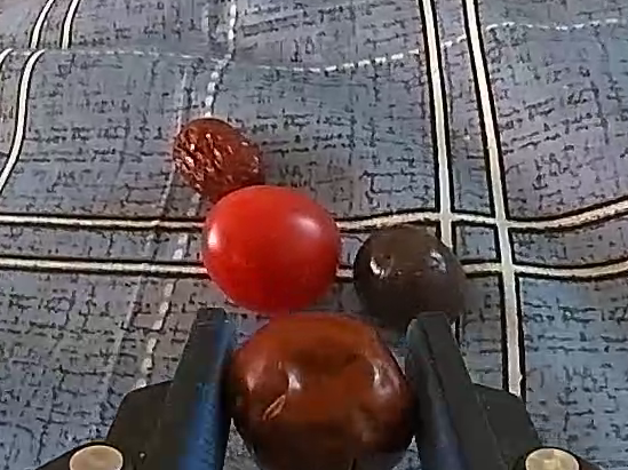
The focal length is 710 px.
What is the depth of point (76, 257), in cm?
18.9
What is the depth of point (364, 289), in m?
0.156
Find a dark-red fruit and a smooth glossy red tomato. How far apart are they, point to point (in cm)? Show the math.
Dark-red fruit: pixel (322, 404), depth ~ 9.9 cm
Smooth glossy red tomato: pixel (270, 244), depth ~ 15.3 cm
Difference across the image ~ 2.0 cm
Depth difference = 15.3 - 9.9 = 5.4 cm
Distance = sqrt(difference across the image**2 + depth difference**2) = sqrt(2.0**2 + 5.4**2) = 5.8 cm
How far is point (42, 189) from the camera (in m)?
0.211
